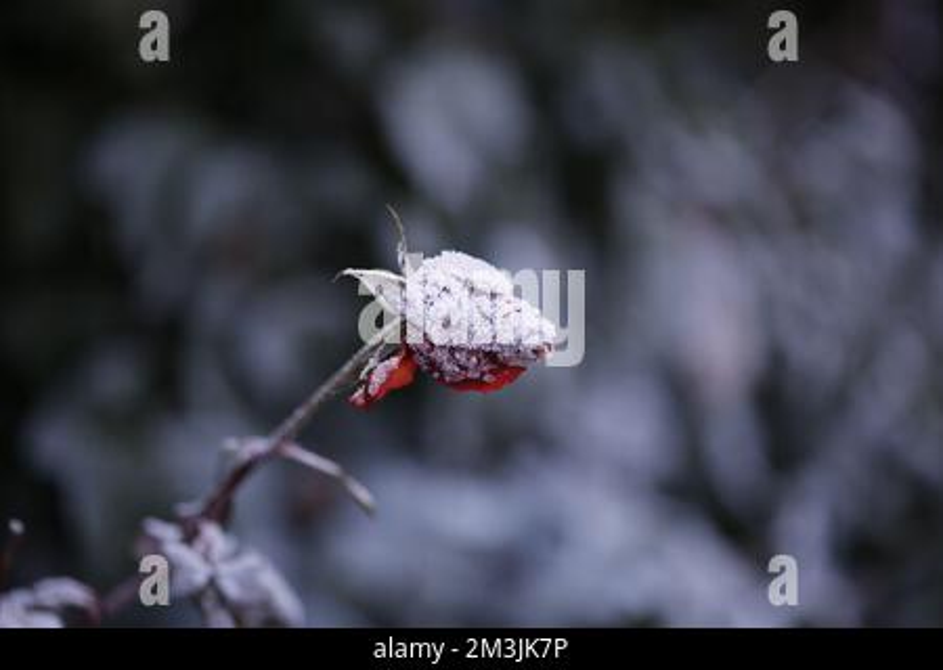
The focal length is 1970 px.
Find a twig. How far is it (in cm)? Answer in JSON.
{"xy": [288, 436], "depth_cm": 43.4}
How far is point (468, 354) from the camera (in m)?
0.41
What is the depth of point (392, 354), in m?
0.42
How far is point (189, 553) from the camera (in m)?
0.47
